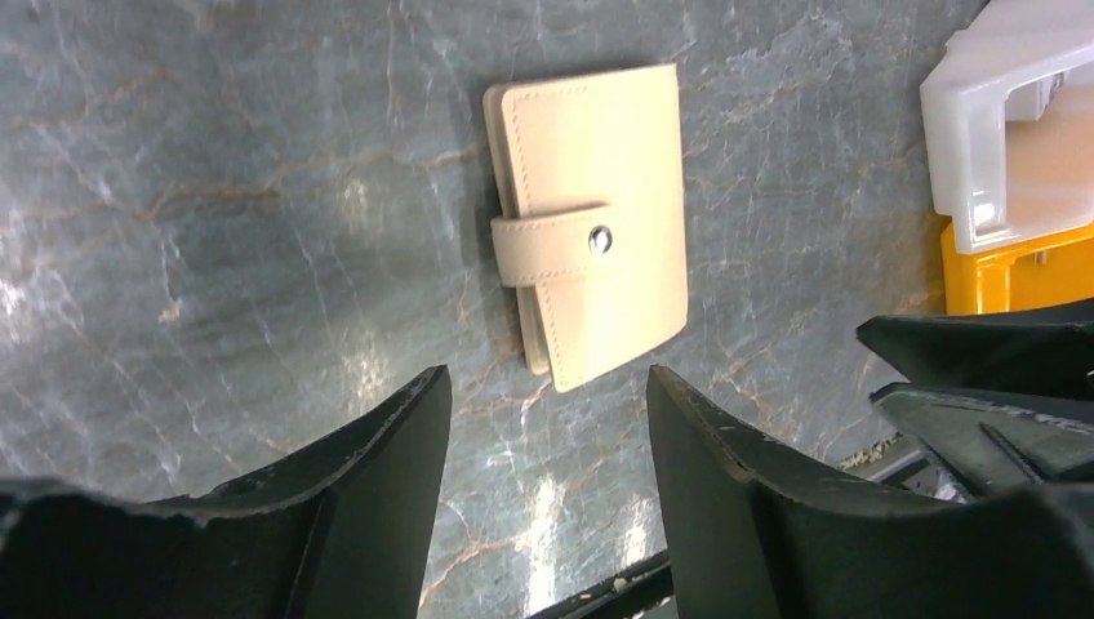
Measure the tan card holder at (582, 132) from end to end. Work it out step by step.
Real size ≈ 10.3 cm
Opposite edges: (579, 78), (598, 375)
Size in pixels = sqrt((598 - 579)^2 + (375 - 78)^2) = 298 px
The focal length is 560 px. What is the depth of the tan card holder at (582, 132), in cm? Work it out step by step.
Depth = focal length * real size / size in pixels = 560 * 10.3 / 298 = 19.4 cm
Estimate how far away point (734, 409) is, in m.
0.307
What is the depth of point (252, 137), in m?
0.144
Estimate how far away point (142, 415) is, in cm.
14.7
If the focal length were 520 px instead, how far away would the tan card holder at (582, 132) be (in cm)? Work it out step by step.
Depth = focal length * real size / size in pixels = 520 * 10.3 / 298 = 18.0 cm
